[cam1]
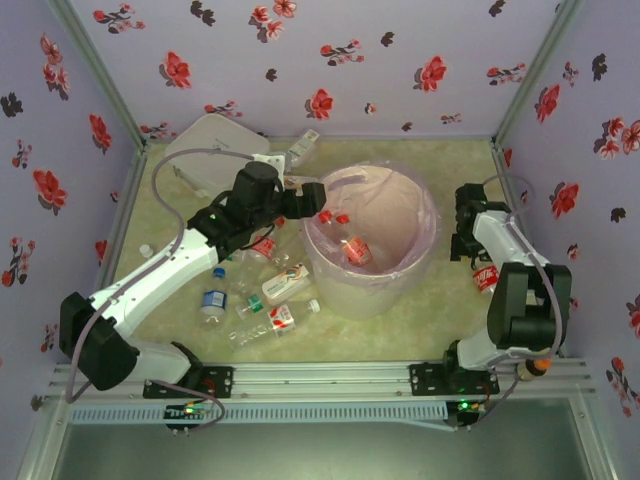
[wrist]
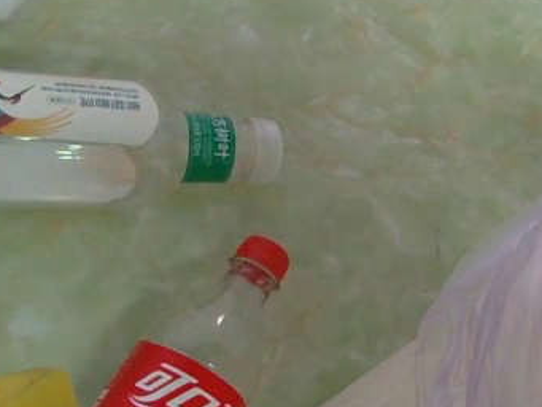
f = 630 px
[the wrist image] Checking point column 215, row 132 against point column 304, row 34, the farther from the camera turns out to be point column 304, row 34.
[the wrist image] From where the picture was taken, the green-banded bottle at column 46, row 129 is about thirty-two centimetres away.
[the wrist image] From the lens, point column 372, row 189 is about forty-four centimetres away.
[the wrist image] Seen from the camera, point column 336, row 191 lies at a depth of forty-three centimetres.
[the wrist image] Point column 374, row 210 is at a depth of forty-four centimetres.
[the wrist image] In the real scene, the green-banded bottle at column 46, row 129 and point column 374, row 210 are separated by twenty-two centimetres, point to point.
